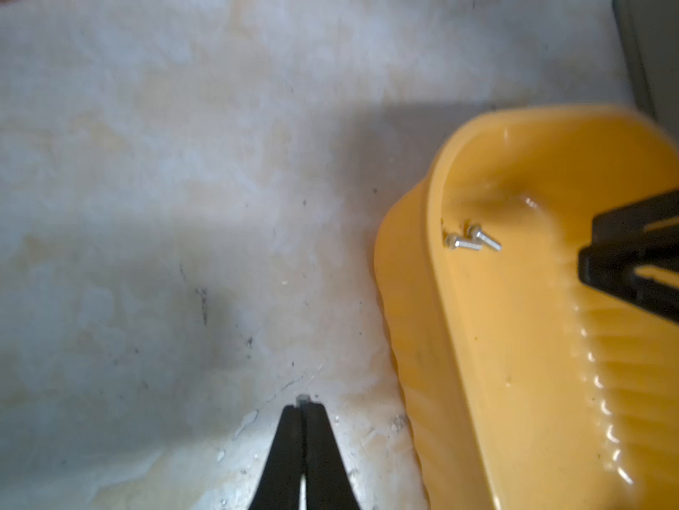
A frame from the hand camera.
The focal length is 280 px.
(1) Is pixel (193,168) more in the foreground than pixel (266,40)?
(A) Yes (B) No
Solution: (A)
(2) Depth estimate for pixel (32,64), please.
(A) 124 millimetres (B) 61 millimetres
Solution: (A)
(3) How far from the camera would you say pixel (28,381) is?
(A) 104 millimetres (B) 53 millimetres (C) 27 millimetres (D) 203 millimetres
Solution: (A)
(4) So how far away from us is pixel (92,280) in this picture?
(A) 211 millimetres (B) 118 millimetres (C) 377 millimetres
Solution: (B)
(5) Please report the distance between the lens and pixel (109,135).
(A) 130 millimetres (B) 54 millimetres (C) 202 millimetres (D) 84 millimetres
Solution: (A)
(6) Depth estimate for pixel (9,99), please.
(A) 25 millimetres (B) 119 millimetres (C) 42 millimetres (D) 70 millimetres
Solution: (B)
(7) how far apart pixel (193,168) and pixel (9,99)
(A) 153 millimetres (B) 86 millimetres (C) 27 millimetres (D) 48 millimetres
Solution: (B)
